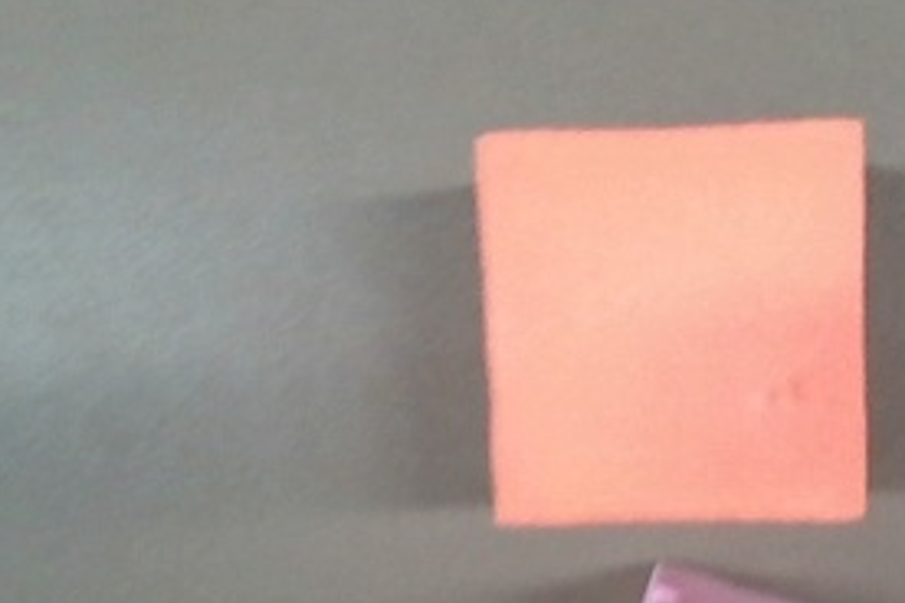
Must the orange foam cube seen at (x=673, y=276) go left or right to be in the horizontal centre of the picture?
A) right
B) left
B
Is the orange foam cube seen at (x=673, y=276) more than 4 centimetres wide from edge to edge?
A) No
B) Yes
B
